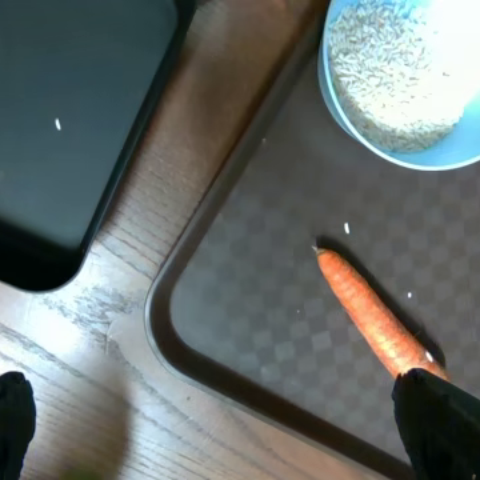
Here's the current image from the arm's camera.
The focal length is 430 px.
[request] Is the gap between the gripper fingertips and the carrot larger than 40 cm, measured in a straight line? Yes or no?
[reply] No.
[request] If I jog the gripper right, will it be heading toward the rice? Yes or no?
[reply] Yes.
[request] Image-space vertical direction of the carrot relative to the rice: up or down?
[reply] down
